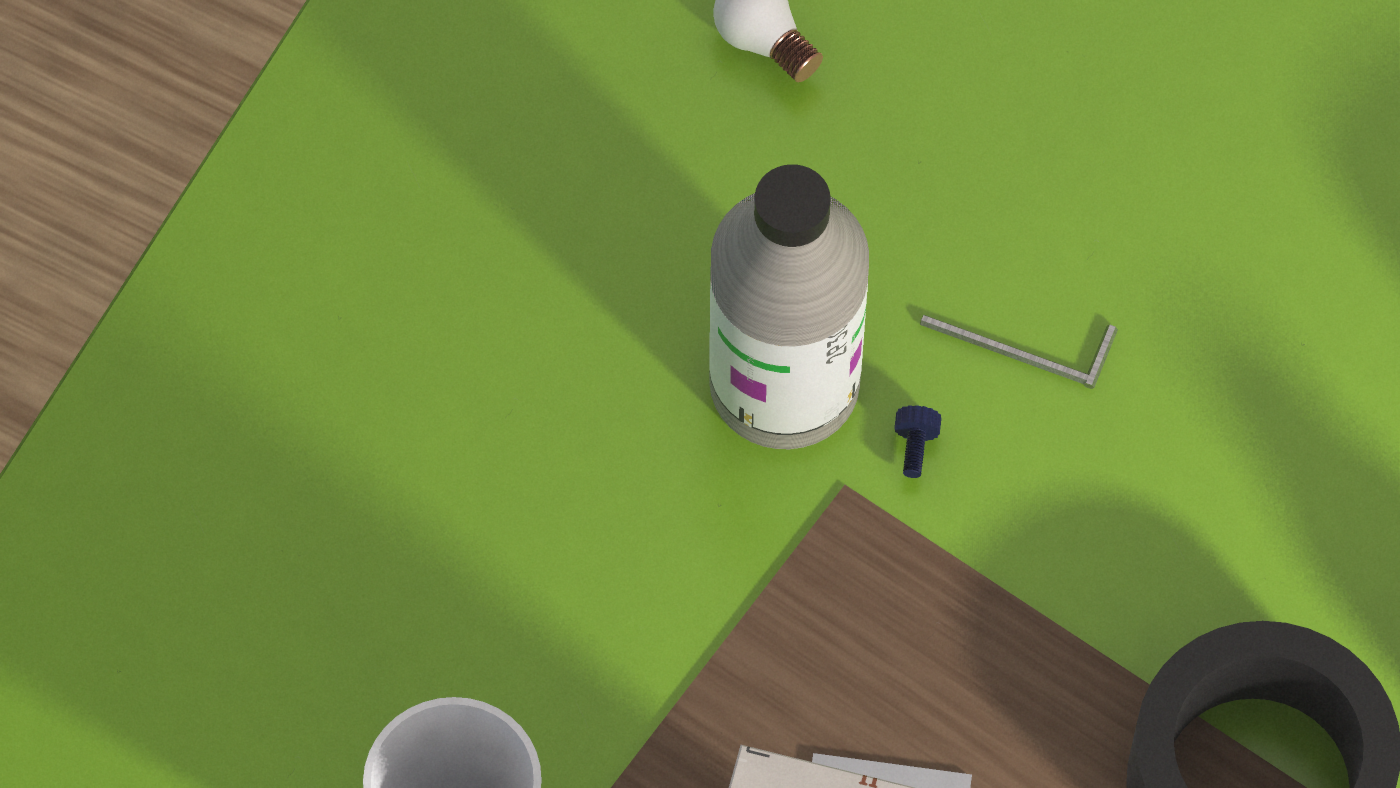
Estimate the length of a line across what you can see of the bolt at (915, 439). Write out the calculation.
Physical size: about 3.0 cm
Opposite edges: (911, 477), (920, 406)
Apparent size = sqrt((920 - 911)^2 + (477 - 406)^2) = 72 px
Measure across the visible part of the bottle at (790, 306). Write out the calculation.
Physical size: about 6.3 cm
Opposite edges: (710, 305), (865, 307)
Apparent size = sqrt((865 - 710)^2 + (307 - 305)^2) = 155 px
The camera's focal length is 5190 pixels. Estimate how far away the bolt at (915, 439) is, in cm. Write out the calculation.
Depth = focal length * physical size / apparent size = 5190 * 3.0 / 72 = 216.2 cm
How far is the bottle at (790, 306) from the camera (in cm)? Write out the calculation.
Depth = focal length * physical size / apparent size = 5190 * 6.3 / 155 = 210.9 cm
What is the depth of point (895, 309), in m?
2.213
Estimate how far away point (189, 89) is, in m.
3.309
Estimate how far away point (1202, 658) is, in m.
2.093
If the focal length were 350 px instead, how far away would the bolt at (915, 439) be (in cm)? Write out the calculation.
Depth = focal length * physical size / apparent size = 350 * 3.0 / 72 = 14.6 cm
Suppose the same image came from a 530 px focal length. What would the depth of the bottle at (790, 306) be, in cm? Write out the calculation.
Depth = focal length * physical size / apparent size = 530 * 6.3 / 155 = 21.5 cm
